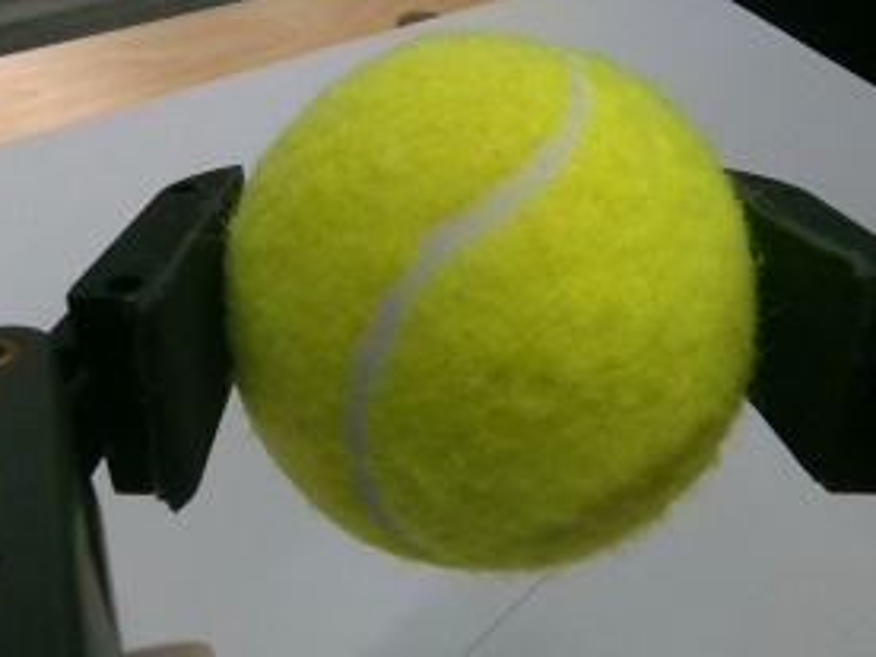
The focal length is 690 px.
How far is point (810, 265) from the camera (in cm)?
8.7
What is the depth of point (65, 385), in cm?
7.2
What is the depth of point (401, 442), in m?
0.078
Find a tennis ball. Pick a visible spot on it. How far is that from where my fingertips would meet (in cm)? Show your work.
Where the fingertips would meet: pixel (461, 246), depth ≈ 10.8 cm
Tennis ball: pixel (490, 268), depth ≈ 7.2 cm
Forward = object depth - fingertip depth = 7.2 - 10.8 = -3.6 cm
Right of the fingertips ≈ 0.1 cm
Down from the fingertips ≈ 0.4 cm
Straight-line distance = √(forward² + right² + down²) = √((-3.6)² + 0.1² + 0.4²) = 3.6 cm
